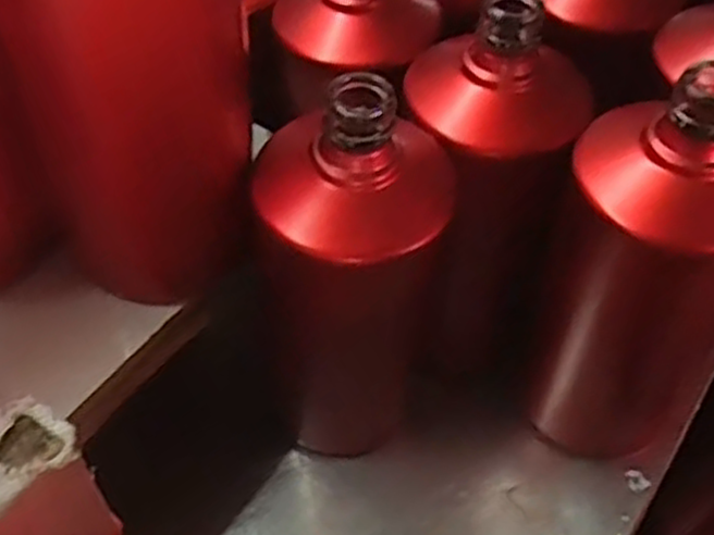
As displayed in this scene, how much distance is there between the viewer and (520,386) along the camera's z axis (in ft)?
1.499

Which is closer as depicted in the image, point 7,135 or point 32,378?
point 7,135

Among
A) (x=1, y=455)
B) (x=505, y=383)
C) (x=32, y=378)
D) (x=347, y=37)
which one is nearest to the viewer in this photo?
(x=1, y=455)

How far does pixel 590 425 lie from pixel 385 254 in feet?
0.576

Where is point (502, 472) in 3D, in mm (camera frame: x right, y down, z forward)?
(82, 116, 477)

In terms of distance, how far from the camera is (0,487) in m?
0.266

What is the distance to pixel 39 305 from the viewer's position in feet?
1.148

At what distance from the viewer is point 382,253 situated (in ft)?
1.038

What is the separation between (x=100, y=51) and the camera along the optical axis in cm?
26.2

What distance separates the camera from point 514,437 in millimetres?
471

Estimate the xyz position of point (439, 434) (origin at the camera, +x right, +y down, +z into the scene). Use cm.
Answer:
(4.7, 9.6, 48.3)

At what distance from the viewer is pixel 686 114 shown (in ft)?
0.983

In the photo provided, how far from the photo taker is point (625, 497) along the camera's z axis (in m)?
0.420

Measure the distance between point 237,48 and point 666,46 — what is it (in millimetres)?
225

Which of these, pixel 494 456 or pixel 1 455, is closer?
pixel 1 455

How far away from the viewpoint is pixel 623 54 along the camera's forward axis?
0.372 m

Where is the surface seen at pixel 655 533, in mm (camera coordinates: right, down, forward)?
(236, 211, 674)

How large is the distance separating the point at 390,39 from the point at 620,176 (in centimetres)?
13.1

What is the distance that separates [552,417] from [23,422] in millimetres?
259

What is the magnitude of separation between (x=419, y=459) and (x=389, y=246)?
0.677ft

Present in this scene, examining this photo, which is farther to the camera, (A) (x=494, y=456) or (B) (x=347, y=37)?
(A) (x=494, y=456)

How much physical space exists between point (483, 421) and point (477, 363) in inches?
1.53

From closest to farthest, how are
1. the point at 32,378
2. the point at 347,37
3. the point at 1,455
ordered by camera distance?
the point at 1,455 → the point at 32,378 → the point at 347,37
